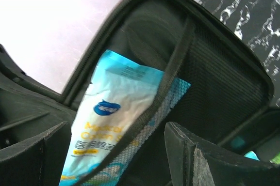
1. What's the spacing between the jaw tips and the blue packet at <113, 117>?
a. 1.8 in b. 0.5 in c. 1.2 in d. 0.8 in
c. 1.2 in
